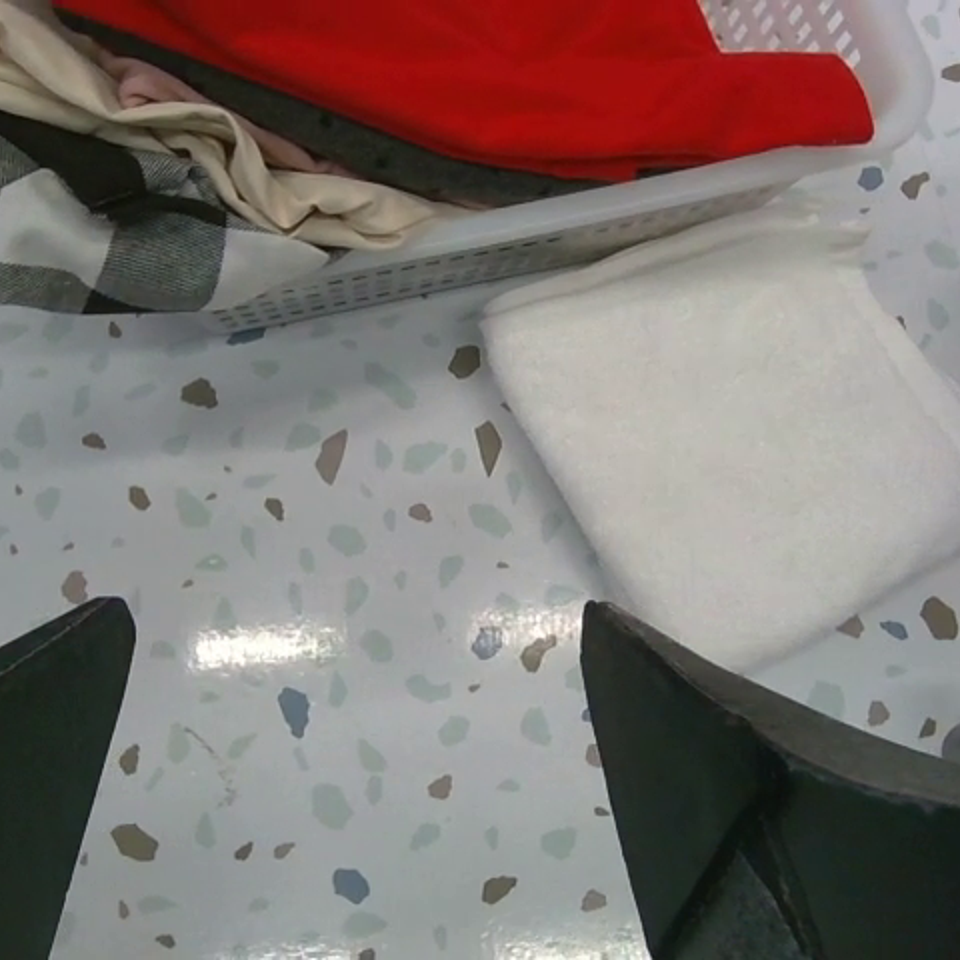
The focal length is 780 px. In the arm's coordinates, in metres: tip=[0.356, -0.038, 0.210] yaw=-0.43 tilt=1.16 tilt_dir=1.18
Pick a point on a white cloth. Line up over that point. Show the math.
White cloth: pixel (759, 455)
Spot straight below the gripper: (404, 685)
Gap right in the image: about 0.152 m
Gap up in the image: about 0.093 m
Image right, in the arm's axes = (cos(yaw), sin(yaw)) = (cos(-0.43), sin(-0.43)) = (0.909, -0.417)
Image up, in the arm's axes = (-sin(yaw), cos(yaw)) = (0.417, 0.909)
Move = gap right * image right + gap up * image up = 0.152 * (0.909, -0.417) + 0.093 * (0.417, 0.909) = (0.177, 0.021) m
Target = tip + move = (0.356, -0.038) + (0.177, 0.021) = (0.533, -0.017) m
Length of the move = sqrt(0.177^2 + 0.021^2) = 0.178 m
Lined up already (within 0.02 m)? 0.178 >= 0.02, so no
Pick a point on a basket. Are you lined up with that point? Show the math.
Basket: pixel (565, 231)
Spot straight below the gripper: (404, 685)
Gap right in the image: about 0.064 m
Gap up in the image: about 0.157 m
Image right, in the arm's axes = (cos(yaw), sin(yaw)) = (cos(-0.43), sin(-0.43)) = (0.909, -0.417)
Image up, in the arm's axes = (-sin(yaw), cos(yaw)) = (0.417, 0.909)
Move = gap right * image right + gap up * image up = 0.064 * (0.909, -0.417) + 0.157 * (0.417, 0.909) = (0.124, 0.116) m
Target = tip + move = (0.356, -0.038) + (0.124, 0.116) = (0.480, 0.078) m
Length of the move = sqrt(0.124^2 + 0.116^2) = 0.170 m
Lined up (within 0.02 m)? 0.170 >= 0.02, so no
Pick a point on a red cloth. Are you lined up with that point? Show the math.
Red cloth: pixel (565, 89)
Spot straight below the gripper: (404, 685)
Gap right in the image: about 0.065 m
Gap up in the image: about 0.202 m
Image right, in the arm's axes = (cos(yaw), sin(yaw)) = (cos(-0.43), sin(-0.43)) = (0.909, -0.417)
Image up, in the arm's axes = (-sin(yaw), cos(yaw)) = (0.417, 0.909)
Move = gap right * image right + gap up * image up = 0.065 * (0.909, -0.417) + 0.202 * (0.417, 0.909) = (0.143, 0.157) m
Target = tip + move = (0.356, -0.038) + (0.143, 0.157) = (0.499, 0.119) m
Length of the move = sqrt(0.143^2 + 0.157^2) = 0.212 m
Lined up (within 0.02 m)? 0.212 >= 0.02, so no
